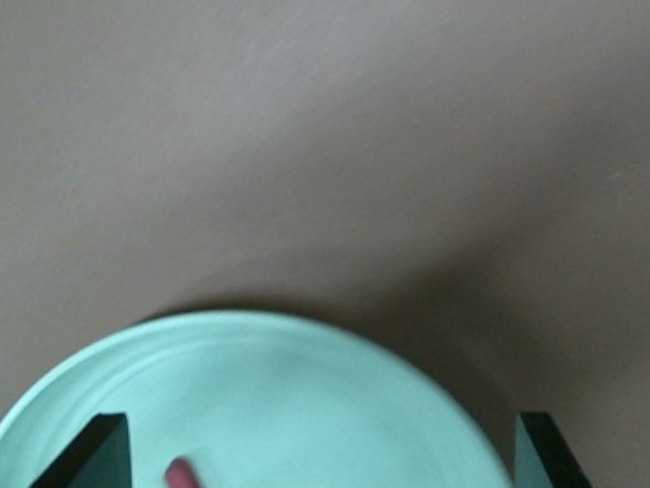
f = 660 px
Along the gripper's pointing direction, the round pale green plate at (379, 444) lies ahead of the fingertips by 7 centimeters.
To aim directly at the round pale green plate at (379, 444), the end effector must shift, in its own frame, down.
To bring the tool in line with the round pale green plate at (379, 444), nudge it right.
